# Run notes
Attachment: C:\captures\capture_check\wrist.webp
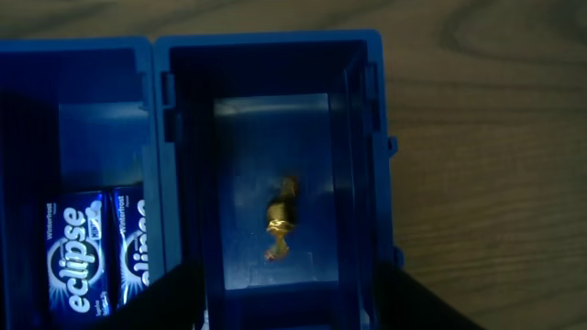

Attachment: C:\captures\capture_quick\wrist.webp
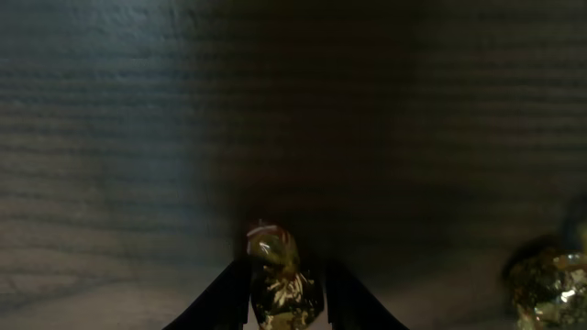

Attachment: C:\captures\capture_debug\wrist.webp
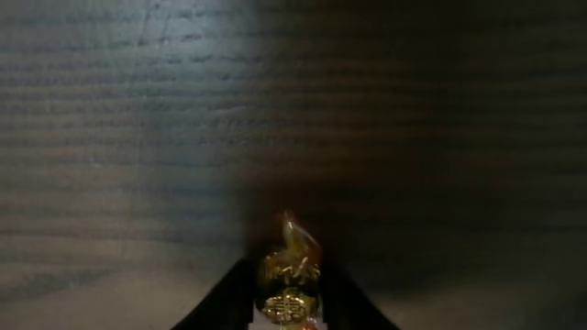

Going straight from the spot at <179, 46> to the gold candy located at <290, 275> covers 6 centimeters.
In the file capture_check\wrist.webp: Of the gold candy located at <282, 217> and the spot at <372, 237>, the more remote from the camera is the gold candy located at <282, 217>.
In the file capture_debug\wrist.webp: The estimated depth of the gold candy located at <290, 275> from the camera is 8 centimeters.
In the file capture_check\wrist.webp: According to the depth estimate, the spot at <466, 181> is 22 centimeters from the camera.
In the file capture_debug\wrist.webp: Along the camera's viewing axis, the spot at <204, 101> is 7 centimeters out.
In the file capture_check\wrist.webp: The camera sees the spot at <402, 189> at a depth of 22 centimeters.
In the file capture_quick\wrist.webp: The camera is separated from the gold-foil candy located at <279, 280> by 8 centimeters.
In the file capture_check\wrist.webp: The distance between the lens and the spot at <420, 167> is 22 centimeters.
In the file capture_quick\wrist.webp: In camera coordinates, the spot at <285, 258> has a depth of 8 centimeters.
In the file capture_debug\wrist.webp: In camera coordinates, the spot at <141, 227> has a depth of 9 centimeters.
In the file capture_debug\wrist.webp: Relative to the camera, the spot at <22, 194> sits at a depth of 9 centimeters.
